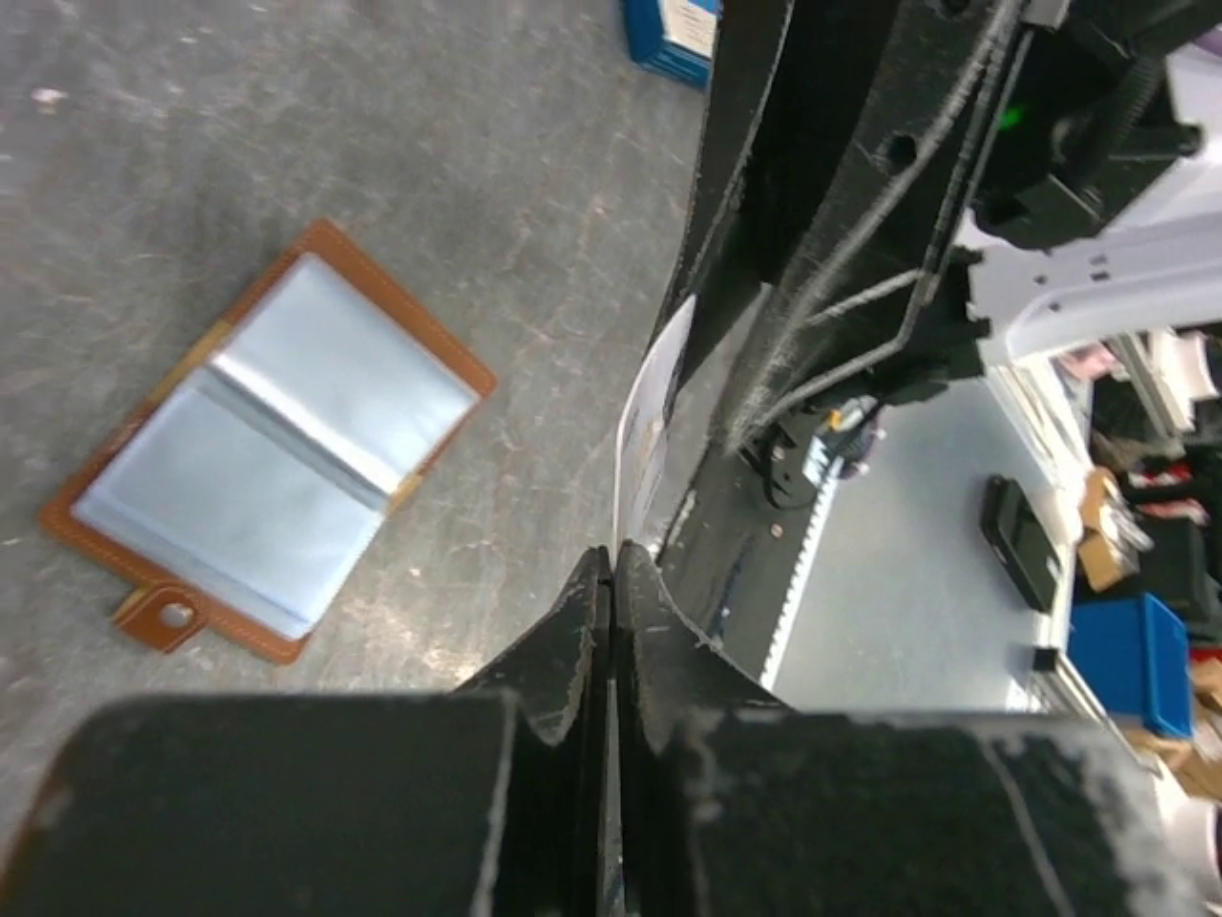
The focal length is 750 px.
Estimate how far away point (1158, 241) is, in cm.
39.8
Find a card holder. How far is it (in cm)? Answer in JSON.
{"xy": [249, 486], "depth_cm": 29.1}
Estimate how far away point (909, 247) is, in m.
0.202
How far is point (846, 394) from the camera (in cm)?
53.0
